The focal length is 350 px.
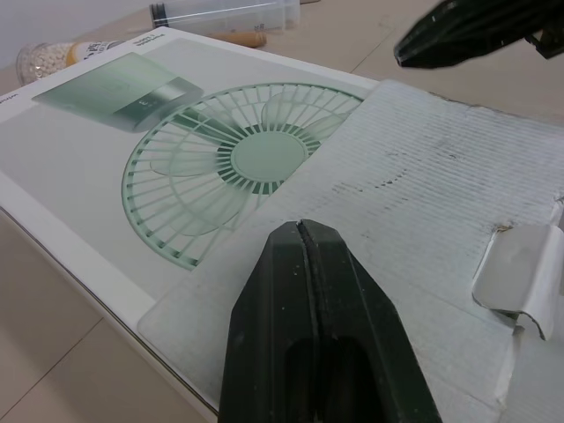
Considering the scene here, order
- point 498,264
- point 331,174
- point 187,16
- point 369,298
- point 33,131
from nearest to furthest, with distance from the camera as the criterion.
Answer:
point 369,298, point 498,264, point 331,174, point 33,131, point 187,16

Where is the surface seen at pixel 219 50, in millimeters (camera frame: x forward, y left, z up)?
(210, 38, 97)

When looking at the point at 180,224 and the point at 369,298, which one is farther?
the point at 180,224

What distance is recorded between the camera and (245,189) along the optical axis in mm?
126

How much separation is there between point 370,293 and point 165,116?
0.131m

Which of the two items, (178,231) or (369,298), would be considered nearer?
(369,298)

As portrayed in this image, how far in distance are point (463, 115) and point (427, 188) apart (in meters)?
0.047

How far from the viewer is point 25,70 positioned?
0.308 m

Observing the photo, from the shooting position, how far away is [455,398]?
0.249 feet

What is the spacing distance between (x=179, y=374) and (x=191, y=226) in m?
0.048

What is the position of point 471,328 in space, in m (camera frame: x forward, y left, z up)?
(0.086, -0.048, -0.030)

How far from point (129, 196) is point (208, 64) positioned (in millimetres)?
105

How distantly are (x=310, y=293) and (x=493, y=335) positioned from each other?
5.2 centimetres

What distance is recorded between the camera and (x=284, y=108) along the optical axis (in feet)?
0.522

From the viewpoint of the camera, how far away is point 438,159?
5.09 inches

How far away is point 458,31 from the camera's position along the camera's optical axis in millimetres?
154

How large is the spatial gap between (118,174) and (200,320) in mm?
75

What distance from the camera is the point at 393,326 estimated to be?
0.066 meters

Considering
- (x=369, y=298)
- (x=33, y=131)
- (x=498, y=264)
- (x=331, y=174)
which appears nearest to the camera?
(x=369, y=298)

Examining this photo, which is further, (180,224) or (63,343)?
(63,343)

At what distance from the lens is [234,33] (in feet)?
1.290

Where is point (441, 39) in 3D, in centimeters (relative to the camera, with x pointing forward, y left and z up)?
(15.8, -7.4, 7.9)

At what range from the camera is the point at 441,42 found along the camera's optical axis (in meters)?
0.159
